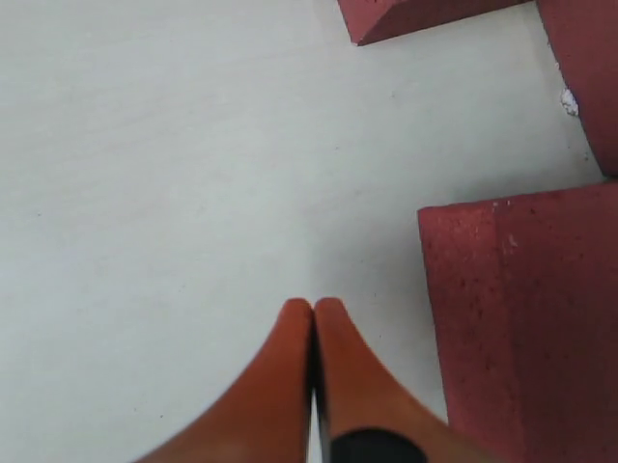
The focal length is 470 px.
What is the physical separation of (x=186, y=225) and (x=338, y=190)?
7.8cm

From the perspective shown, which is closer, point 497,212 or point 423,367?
point 497,212

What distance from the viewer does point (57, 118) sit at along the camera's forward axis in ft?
0.697

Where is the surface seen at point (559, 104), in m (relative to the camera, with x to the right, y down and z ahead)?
(0.144, -0.060, 0.275)

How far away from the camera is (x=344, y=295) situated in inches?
9.45

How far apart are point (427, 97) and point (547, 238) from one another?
13.0 centimetres

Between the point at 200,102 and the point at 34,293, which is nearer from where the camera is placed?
the point at 34,293

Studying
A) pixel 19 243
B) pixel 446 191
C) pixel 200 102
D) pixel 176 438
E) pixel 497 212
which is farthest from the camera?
pixel 446 191

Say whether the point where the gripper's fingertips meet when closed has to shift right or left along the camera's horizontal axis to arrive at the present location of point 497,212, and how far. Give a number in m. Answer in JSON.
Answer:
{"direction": "right", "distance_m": 0.056}

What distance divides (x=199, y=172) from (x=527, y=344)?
155 mm

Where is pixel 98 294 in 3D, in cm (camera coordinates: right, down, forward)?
(-9.3, 3.8, 21.2)

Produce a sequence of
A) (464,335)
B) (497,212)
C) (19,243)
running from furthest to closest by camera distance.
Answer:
(19,243)
(464,335)
(497,212)

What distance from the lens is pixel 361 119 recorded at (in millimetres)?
250

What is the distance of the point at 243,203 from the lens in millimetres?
231

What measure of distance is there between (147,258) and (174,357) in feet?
0.153

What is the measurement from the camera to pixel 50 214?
0.209m

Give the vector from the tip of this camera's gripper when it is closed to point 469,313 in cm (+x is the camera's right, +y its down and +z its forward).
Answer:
(5.6, 0.5, 5.0)

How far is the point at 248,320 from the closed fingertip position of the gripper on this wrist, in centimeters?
11.4

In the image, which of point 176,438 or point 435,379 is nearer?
point 176,438

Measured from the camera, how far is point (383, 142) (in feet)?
0.826

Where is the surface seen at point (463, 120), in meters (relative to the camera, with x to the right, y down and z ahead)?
(0.086, -0.049, 0.261)

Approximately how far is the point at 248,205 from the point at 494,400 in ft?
0.437

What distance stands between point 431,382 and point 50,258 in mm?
192

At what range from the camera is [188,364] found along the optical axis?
0.720ft

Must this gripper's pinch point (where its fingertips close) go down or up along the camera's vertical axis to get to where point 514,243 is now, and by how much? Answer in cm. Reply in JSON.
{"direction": "up", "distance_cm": 2.2}

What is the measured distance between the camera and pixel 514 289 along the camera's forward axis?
14.6 cm

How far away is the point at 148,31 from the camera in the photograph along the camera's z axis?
22.6cm
